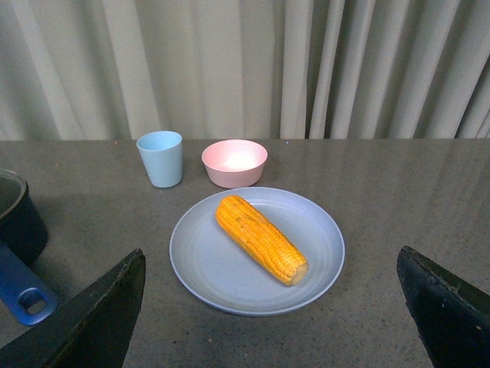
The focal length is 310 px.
How far do I shift left or right to line up with the plate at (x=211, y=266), in mm? left by 51 millimeters
side-to-side offset of the corn from fingertips
Use mm. left by 6 millimeters
how far forward must the claw go to be level with the plate
Use mm. roughly 209 millimeters
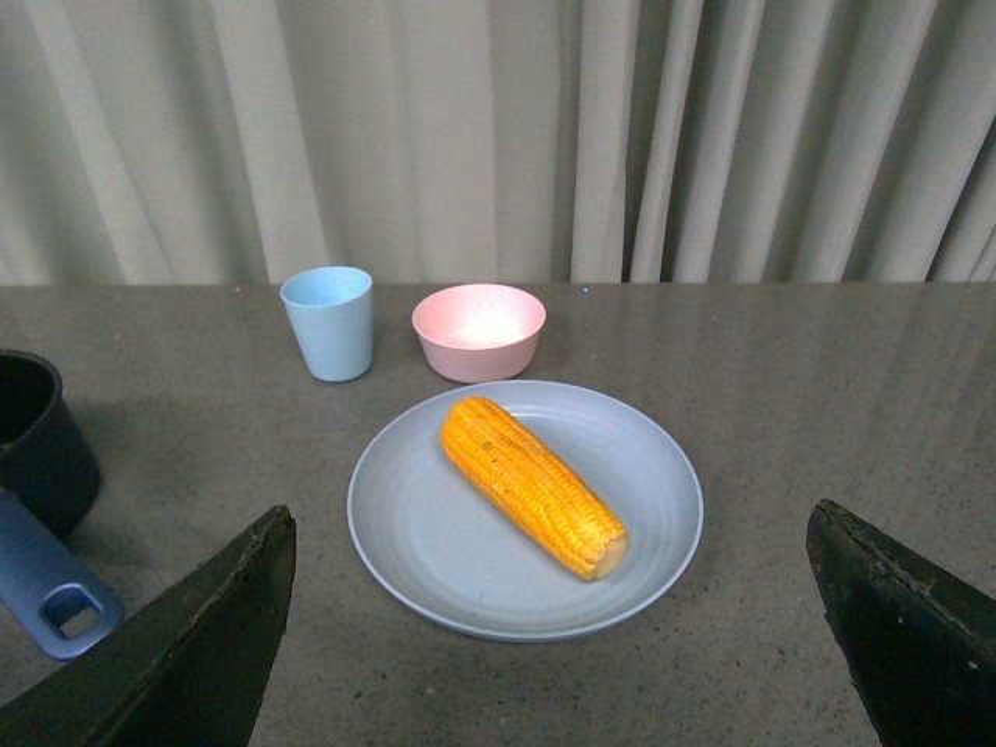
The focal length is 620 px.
How far do I shift left or right to line up with the corn, in mm? left by 6 millimeters
side-to-side offset of the plate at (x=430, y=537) from fingertips
Use mm. left by 52 millimeters
how far forward must the claw go to be level with the corn
Use mm. roughly 235 millimeters
